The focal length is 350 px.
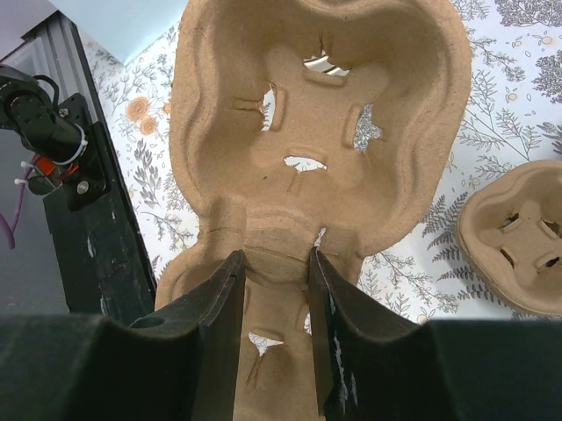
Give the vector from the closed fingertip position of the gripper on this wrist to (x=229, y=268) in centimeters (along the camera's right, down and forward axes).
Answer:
(-1.7, 0.0, -2.8)

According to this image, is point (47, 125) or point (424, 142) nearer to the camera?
point (424, 142)

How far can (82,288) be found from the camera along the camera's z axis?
44.4cm

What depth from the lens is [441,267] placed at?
325 mm

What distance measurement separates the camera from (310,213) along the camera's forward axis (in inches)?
5.57

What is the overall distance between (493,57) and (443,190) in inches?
6.34

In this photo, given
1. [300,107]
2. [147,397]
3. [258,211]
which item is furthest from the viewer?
[300,107]

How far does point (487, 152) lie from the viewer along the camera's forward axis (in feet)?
1.120

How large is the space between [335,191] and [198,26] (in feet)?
0.285

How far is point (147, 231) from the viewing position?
1.437 ft

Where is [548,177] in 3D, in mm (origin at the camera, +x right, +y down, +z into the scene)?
(213, -29, 272)

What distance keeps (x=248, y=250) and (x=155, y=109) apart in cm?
42.4

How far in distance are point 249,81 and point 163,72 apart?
425 mm

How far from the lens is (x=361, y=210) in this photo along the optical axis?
0.146m

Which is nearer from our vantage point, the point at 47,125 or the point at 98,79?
the point at 47,125

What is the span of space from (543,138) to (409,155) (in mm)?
297

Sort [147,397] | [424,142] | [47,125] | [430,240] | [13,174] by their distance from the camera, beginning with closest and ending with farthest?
1. [147,397]
2. [424,142]
3. [430,240]
4. [47,125]
5. [13,174]

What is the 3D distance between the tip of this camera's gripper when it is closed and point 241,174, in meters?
0.041

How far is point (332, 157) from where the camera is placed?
0.167 m

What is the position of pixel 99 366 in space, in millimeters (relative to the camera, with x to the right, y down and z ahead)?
(-17, 14, 32)

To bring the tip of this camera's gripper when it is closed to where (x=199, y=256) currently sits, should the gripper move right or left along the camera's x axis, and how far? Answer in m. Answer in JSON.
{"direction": "left", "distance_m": 0.034}

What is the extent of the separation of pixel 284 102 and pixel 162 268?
0.315 metres

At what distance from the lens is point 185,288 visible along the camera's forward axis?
16.1cm

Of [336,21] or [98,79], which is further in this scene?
[98,79]

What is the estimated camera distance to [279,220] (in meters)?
0.139

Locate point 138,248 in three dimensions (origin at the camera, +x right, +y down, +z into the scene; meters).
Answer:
(-0.183, 0.044, 0.441)

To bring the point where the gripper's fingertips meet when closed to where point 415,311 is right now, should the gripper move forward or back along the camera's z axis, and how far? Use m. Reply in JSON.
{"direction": "forward", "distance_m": 0.172}
